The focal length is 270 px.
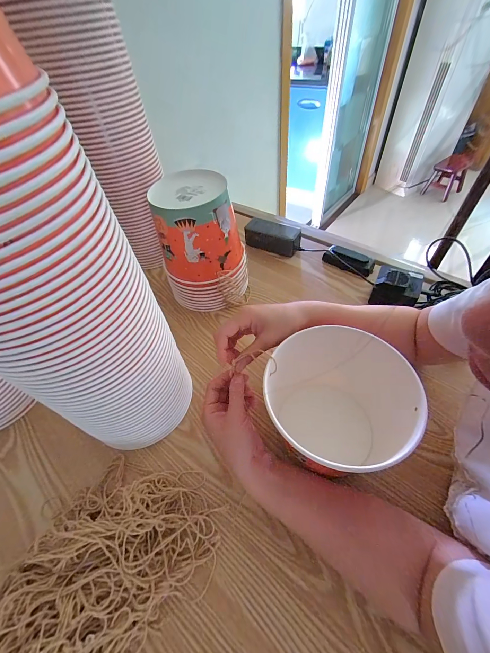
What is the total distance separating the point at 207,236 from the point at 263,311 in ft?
0.584

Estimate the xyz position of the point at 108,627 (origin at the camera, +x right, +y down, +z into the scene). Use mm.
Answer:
(-129, 285, 255)

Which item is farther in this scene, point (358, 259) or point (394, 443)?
point (358, 259)

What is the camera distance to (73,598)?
0.853 feet

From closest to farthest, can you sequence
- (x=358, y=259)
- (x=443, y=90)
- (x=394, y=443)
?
(x=394, y=443) < (x=358, y=259) < (x=443, y=90)

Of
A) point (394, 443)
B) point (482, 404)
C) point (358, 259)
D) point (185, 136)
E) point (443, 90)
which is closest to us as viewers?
point (482, 404)

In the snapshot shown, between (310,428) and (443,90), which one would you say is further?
(443,90)

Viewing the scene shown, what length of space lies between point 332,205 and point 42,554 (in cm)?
237.9

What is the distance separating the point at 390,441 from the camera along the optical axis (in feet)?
1.185

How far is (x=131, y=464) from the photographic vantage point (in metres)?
0.374

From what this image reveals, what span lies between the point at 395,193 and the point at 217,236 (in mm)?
2527

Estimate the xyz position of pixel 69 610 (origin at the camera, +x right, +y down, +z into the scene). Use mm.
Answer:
(-165, 267, 254)

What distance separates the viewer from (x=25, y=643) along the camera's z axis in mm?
241

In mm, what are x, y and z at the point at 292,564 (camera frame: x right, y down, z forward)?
(53, 266, 301)

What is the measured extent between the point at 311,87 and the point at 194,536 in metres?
2.277

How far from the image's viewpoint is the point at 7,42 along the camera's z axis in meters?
0.148

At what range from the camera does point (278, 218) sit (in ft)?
2.458

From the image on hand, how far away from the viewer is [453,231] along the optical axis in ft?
3.110

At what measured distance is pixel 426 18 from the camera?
5.445 feet

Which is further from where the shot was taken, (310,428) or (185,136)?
(185,136)

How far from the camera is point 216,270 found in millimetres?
474

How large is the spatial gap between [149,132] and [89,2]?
160 millimetres

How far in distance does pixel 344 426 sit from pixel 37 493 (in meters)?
0.425
